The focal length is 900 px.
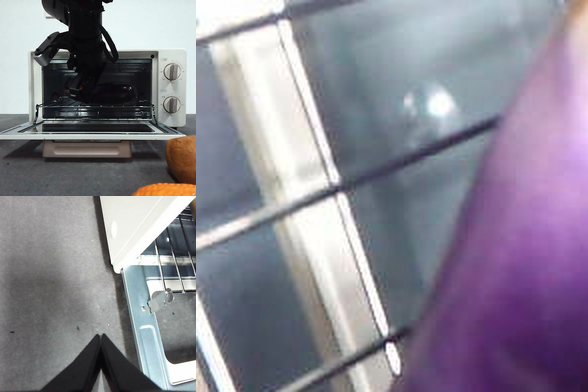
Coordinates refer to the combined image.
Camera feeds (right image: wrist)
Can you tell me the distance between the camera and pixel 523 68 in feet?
0.71

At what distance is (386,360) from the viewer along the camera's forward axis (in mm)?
203

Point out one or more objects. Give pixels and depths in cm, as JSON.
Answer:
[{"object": "eggplant", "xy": [556, 376], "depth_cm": 10.2}]

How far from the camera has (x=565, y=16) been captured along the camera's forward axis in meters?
0.12

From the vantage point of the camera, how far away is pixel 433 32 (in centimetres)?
20.5

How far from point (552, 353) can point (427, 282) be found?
0.10 meters

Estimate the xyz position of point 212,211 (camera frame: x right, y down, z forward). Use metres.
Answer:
(-0.034, 0.003, 0.181)

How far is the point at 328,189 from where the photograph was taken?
0.19 m

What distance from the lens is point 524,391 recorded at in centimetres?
10.2

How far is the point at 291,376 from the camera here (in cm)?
19.2

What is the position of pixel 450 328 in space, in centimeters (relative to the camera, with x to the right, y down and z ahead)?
(0.7, 1.6, 10.8)

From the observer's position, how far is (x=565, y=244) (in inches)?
4.15
